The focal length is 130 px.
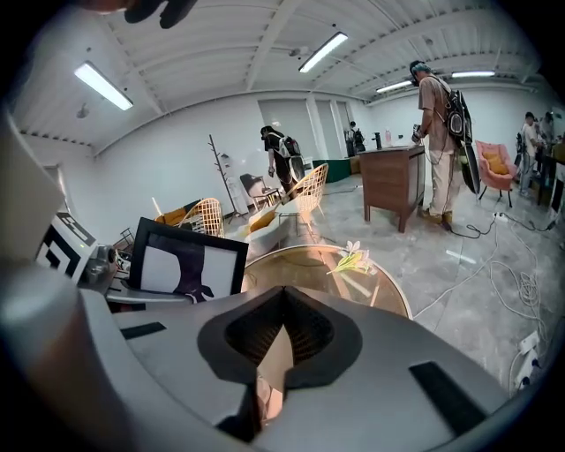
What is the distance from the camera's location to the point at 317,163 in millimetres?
3166

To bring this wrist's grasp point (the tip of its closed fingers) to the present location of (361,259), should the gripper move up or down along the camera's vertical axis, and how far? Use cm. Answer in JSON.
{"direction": "down", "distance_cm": 6.8}

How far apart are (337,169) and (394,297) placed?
11.509 ft

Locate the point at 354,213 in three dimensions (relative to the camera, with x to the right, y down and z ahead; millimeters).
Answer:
(907, -101, 1589)

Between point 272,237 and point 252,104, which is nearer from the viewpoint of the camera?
point 272,237

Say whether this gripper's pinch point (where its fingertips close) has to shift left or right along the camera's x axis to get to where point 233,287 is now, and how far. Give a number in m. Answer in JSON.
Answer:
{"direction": "left", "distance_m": 0.069}

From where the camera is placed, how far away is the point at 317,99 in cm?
308.1

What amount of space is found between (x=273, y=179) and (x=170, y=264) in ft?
10.703

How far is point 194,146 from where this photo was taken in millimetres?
2305

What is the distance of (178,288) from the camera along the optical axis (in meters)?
0.140

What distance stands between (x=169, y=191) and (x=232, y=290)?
3.288 metres

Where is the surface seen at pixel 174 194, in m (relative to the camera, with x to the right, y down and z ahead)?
(-2.363, -0.572, 2.385)

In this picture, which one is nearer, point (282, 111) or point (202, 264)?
point (202, 264)

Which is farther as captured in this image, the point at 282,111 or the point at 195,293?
the point at 282,111

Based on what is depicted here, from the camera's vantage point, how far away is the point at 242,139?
2675 millimetres

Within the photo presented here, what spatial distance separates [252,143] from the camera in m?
2.782

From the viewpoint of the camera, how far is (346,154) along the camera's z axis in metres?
3.928

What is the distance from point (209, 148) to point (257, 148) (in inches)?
42.11

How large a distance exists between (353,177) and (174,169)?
14.400ft

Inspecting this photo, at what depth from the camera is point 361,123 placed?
3.700 m

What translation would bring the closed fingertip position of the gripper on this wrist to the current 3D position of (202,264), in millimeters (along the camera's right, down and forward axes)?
(-106, 7, 58)

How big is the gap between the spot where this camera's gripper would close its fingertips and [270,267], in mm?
503

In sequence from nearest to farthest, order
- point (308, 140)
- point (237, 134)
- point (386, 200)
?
point (386, 200) → point (237, 134) → point (308, 140)

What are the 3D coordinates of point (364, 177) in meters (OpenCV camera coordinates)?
(0.793, -0.434, 1.162)

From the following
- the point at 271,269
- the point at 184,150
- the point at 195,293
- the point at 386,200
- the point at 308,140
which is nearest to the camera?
the point at 195,293

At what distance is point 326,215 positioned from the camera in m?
1.753

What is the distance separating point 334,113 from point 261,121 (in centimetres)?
247.7
